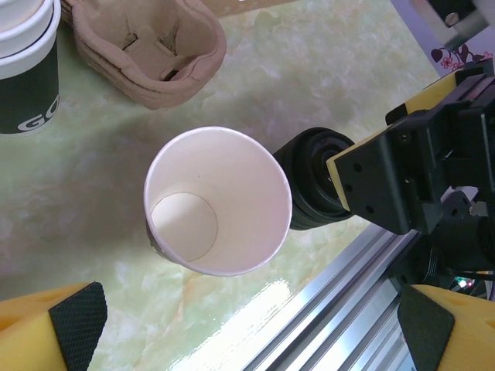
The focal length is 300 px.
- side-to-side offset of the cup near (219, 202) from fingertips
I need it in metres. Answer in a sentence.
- The side offset from the fingertips to the cup near (219, 202) works out to 0.029 metres to the left.
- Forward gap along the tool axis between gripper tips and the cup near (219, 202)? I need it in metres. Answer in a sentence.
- Looking down the gripper's axis, the fingertips are behind the cup near (219, 202) by 0.155 metres.
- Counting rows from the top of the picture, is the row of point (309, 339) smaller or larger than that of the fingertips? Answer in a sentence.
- The row number is larger for point (309, 339).
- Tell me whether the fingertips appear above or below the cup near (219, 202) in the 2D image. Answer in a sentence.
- In the 2D image, the fingertips are below the cup near (219, 202).
